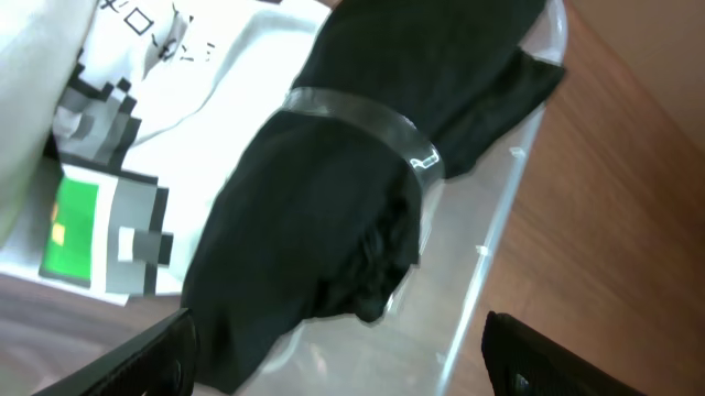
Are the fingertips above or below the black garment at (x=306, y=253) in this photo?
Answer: below
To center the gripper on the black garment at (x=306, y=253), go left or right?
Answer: left
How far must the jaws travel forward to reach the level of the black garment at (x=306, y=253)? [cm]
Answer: roughly 3.5 cm
